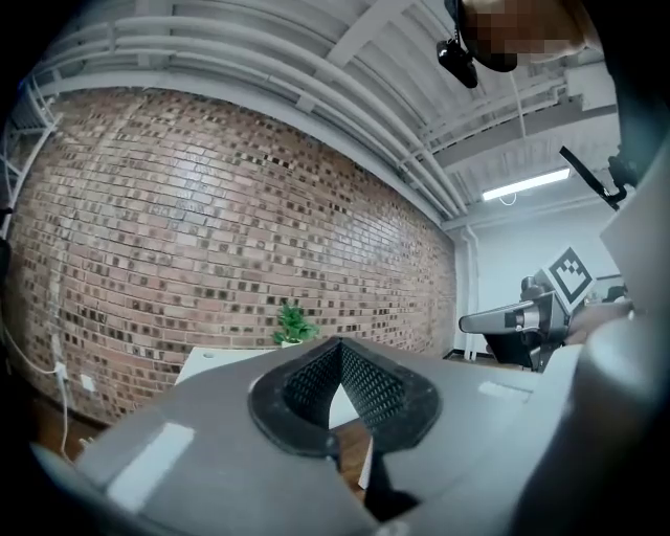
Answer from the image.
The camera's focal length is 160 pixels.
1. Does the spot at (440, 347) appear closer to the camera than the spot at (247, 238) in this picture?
No.
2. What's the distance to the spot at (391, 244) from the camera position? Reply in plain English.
5.0 feet, roughly.
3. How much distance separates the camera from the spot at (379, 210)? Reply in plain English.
It's roughly 4.9 feet from the lens.
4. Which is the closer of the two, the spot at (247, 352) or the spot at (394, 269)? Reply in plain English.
That would be the spot at (247, 352).
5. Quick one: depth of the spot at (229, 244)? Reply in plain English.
About 2.4 feet.
